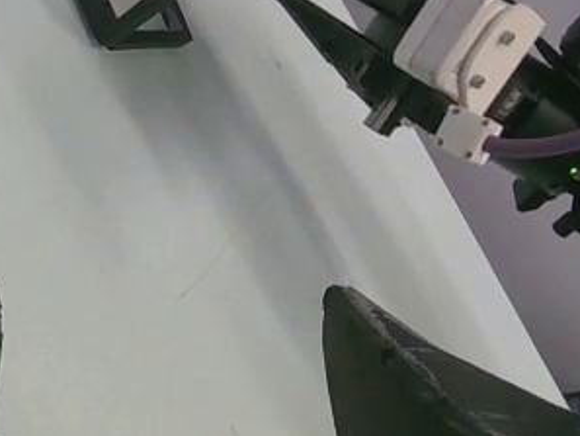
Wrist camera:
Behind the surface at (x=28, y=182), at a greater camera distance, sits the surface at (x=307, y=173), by 0.202 meters.
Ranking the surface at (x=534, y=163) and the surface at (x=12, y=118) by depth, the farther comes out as the surface at (x=534, y=163).
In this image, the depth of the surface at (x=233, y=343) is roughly 0.402 meters.
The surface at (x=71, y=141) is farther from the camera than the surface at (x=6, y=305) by 0.062 meters.
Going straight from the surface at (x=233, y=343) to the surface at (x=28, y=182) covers 0.141 meters.
